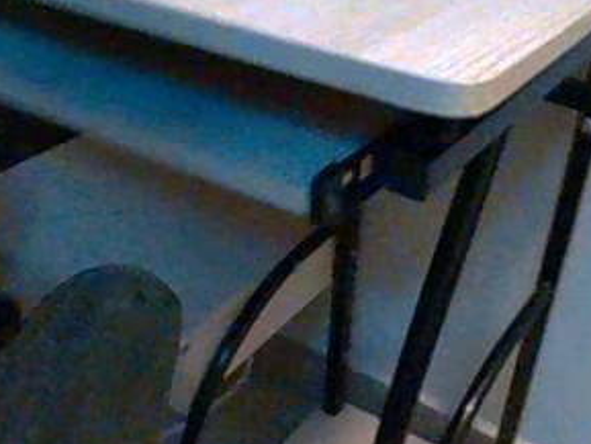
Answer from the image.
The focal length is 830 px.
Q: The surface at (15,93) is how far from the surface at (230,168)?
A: 12.4 cm
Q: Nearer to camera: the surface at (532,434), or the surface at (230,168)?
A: the surface at (230,168)
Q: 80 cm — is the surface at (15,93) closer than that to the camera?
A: yep
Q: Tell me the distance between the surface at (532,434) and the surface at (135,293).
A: 85.5 cm
